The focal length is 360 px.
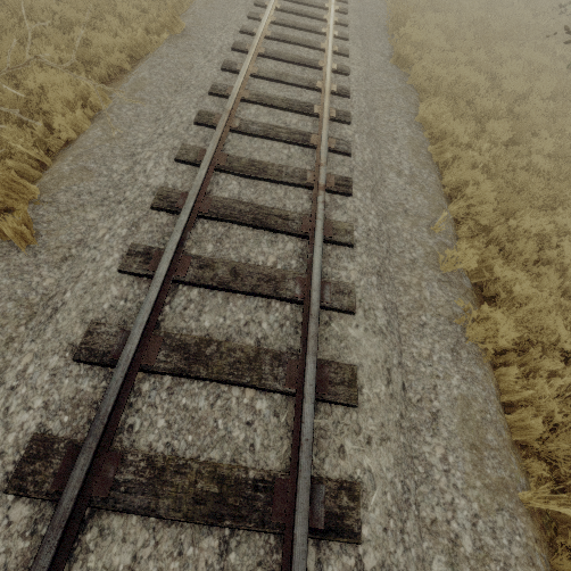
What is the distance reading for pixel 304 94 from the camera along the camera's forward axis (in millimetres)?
6715

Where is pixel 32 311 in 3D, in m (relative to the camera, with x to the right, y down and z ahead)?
(-2.43, 0.24, 3.48)

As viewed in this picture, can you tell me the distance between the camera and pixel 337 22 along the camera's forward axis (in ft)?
30.5

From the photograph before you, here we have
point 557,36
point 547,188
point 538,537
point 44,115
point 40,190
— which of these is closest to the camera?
point 538,537

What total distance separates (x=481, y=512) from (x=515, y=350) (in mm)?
2473

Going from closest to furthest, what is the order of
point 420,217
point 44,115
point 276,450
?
point 276,450 < point 420,217 < point 44,115

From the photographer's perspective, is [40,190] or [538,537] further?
[40,190]

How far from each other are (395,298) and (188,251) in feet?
8.06

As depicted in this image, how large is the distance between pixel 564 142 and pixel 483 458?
8114mm

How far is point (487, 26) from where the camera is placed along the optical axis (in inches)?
482

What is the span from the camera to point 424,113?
23.5ft

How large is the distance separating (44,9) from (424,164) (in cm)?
861

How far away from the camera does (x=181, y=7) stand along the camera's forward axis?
9183mm

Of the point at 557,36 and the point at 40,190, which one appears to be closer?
the point at 40,190

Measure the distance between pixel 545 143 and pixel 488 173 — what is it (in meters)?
1.70

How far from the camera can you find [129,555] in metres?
2.43

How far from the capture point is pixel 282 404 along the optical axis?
10.5ft

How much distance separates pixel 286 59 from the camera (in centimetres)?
739

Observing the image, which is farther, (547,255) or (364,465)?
(547,255)

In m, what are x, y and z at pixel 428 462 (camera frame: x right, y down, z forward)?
(1.26, 1.56, 3.27)

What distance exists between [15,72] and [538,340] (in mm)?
9212

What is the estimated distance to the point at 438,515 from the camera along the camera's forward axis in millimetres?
3032

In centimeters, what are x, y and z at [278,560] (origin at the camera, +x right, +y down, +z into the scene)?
(-5, 189, 255)
